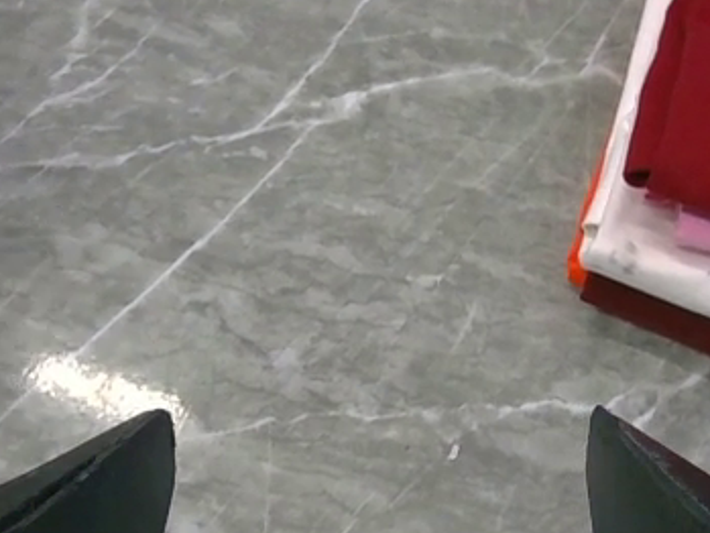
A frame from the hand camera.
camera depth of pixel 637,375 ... 15 inches.
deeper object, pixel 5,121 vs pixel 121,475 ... Pixel 5,121.
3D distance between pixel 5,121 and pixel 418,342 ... 9 inches.
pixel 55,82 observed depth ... 16 inches.
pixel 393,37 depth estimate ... 17 inches.
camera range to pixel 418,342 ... 15 inches.
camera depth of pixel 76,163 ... 16 inches.
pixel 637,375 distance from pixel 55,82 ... 13 inches.
